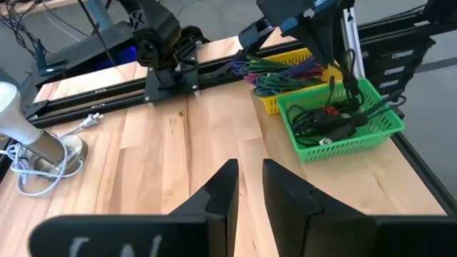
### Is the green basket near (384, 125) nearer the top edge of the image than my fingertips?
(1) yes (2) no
(1) yes

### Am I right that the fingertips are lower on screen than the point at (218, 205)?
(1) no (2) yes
(1) no

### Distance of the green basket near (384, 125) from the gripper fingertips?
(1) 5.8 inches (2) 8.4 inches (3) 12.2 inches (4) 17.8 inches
(3) 12.2 inches

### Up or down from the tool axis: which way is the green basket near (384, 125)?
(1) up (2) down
(2) down

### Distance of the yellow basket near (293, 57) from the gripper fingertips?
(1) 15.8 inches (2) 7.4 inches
(1) 15.8 inches

